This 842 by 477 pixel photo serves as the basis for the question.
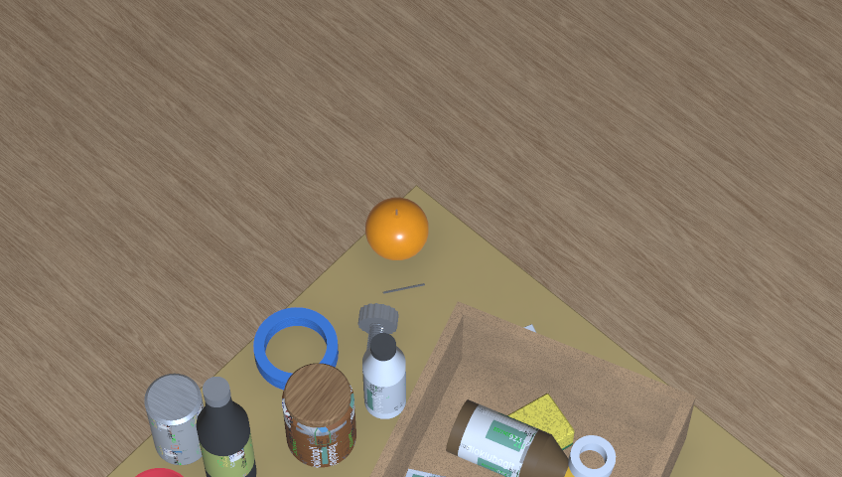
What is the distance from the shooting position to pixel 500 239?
12.126 feet

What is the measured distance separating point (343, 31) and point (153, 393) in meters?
1.32

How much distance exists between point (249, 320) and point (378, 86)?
47.2 centimetres

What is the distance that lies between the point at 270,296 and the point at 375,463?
902 mm

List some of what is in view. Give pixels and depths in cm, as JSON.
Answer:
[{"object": "bolt", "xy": [377, 320], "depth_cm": 283.0}]

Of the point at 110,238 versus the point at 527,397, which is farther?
the point at 110,238

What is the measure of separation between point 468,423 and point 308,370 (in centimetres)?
19.5

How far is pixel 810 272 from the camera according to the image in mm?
3666

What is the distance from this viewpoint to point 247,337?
3.61 meters

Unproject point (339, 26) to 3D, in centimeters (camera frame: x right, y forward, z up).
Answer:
(-13.6, 389.4, 35.3)

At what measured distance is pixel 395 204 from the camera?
9.428 ft

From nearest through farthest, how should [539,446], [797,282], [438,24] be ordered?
[539,446], [797,282], [438,24]

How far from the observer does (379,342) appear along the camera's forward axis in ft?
8.84

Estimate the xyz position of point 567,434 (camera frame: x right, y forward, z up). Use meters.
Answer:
(0.173, 2.755, -0.231)

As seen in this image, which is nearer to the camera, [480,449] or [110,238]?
[480,449]

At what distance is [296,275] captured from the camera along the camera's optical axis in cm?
366.6

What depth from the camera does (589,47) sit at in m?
3.87

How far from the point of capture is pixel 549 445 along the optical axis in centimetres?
268.3
